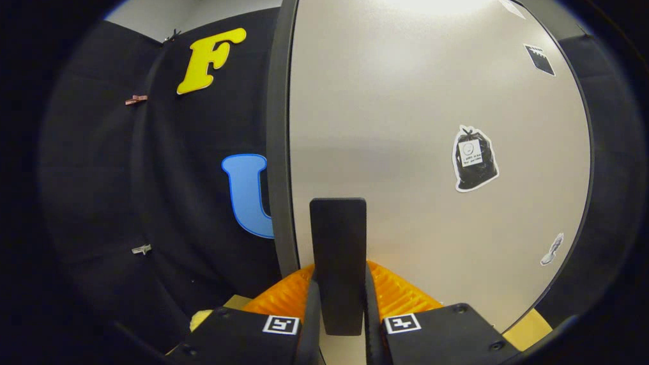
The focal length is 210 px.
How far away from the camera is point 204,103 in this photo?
593 mm

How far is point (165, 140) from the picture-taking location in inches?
24.17

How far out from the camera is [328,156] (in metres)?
0.129

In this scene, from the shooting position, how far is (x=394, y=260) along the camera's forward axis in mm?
135

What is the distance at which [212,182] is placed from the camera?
0.628 meters

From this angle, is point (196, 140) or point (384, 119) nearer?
point (384, 119)

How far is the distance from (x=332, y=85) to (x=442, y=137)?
8.0 cm

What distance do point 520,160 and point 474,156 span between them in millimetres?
50

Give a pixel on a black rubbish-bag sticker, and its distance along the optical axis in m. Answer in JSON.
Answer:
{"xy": [475, 158], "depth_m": 0.115}

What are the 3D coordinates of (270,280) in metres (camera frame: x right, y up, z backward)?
(-0.200, -0.403, -0.659)

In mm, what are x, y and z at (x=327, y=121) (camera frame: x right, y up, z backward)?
(1, 43, -126)

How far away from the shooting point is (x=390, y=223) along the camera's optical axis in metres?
0.131

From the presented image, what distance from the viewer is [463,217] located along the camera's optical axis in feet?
0.403

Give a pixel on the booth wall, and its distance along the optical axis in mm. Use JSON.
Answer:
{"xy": [185, 192], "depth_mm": 639}

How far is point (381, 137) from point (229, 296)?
2.947ft

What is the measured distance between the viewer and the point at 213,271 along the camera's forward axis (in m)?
0.684

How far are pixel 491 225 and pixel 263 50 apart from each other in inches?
30.02

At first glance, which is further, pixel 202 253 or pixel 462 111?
pixel 202 253

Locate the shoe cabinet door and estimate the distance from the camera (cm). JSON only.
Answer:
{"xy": [428, 128], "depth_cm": 11.5}

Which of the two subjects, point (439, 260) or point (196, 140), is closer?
point (439, 260)
